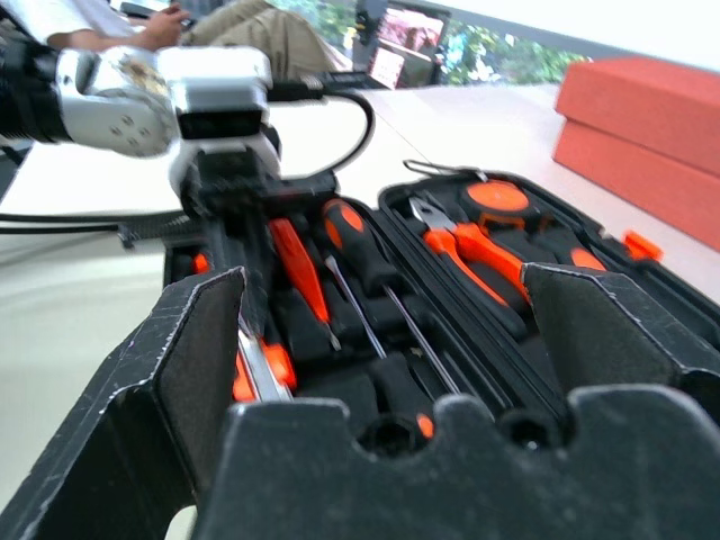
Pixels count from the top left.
1. How far away from the viewer does the surface at (33, 516) sit?
That's 4.8 cm.
2. So how far is the surface at (498, 200) from the surface at (33, 516)?
That's roughly 33.4 cm.
3. how far past the surface at (419, 255) is the surface at (498, 200), depth-wise
Something like 5.2 cm.
4. How far from the camera would you say the surface at (330, 180) is?
29.0 cm.
